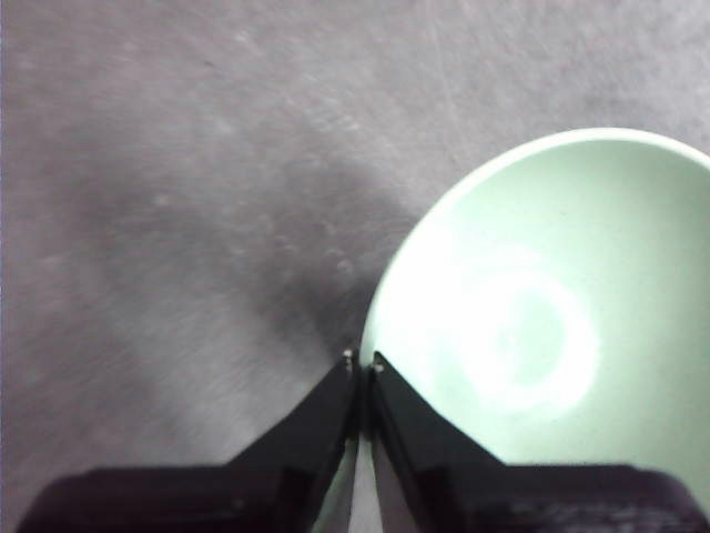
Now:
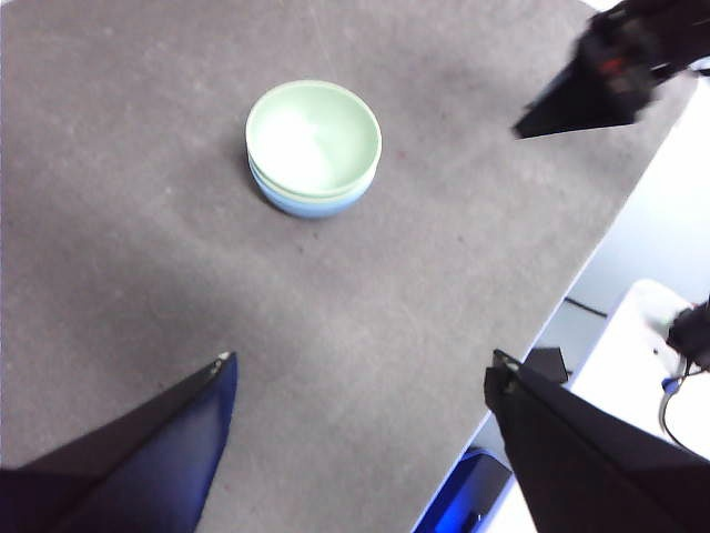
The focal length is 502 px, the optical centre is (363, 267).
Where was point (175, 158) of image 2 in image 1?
[184, 147]
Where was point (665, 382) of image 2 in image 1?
out of view
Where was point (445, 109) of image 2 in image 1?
hidden
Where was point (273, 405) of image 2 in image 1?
out of view
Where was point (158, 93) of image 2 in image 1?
[176, 36]
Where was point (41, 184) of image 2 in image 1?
out of view
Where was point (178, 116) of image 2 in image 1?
[200, 79]
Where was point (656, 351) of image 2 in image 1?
out of view
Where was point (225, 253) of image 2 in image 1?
[234, 328]
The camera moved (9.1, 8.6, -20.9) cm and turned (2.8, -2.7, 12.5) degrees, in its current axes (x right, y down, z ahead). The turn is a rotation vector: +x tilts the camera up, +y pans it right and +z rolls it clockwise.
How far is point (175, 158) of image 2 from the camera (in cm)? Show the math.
In image 1: (184, 147)
Lens distortion: small
Corrected for the turn = (184, 147) rotated by (-2.8, 2.7, -12.5) degrees = (193, 212)
Shift in y = 212 − 158 = 54 px
Pixels from centre = 212 − 267 = -55 px
Depth = (focal length × move down − pixels from centre × move ahead) ÷ shift = (502 × 8.6 − (-55) × (-20.9)) ÷ 54 = (4317.2 − 1149.5) ÷ 54 = 3167.7 ÷ 54 = 58.7 cm
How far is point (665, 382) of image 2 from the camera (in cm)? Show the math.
In image 1: out of view, so can't triangulate
Depth by eye ≈ 52.0 cm
